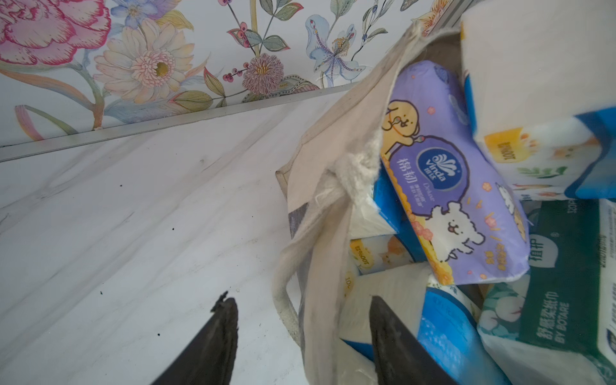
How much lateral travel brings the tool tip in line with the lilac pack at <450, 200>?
Right by 8.9 centimeters.

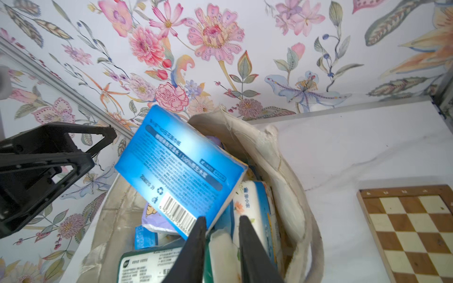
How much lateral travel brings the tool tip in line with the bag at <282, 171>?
Right by 6.4 centimeters.

